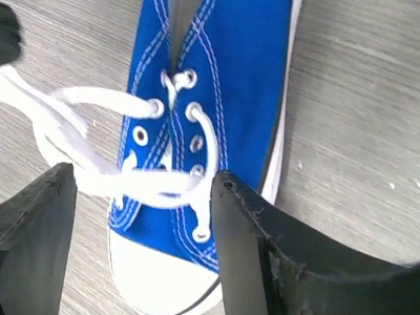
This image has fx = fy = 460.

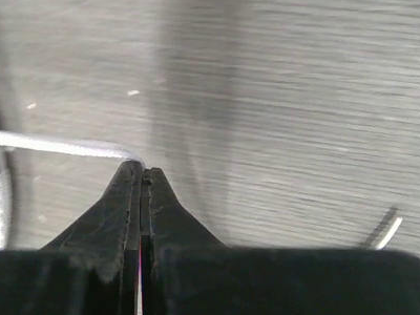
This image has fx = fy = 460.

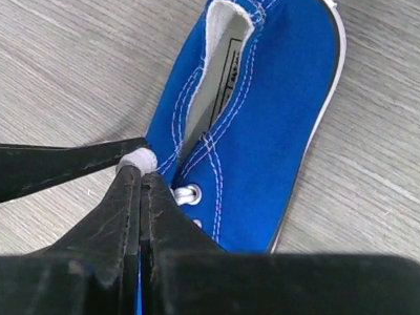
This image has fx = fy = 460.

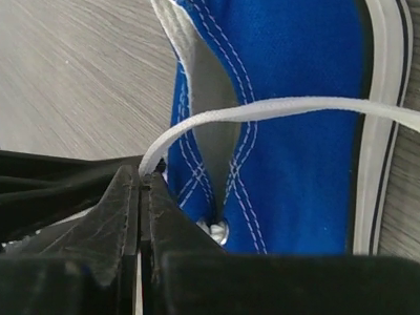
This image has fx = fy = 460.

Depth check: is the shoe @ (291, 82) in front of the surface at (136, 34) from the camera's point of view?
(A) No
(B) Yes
(B)
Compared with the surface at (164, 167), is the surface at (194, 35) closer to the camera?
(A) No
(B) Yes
(B)
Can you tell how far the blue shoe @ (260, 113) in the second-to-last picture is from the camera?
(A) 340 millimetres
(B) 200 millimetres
(B)
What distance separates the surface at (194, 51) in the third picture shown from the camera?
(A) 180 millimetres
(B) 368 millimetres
(A)
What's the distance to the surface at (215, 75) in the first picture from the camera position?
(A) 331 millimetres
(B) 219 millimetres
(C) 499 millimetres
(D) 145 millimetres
(B)
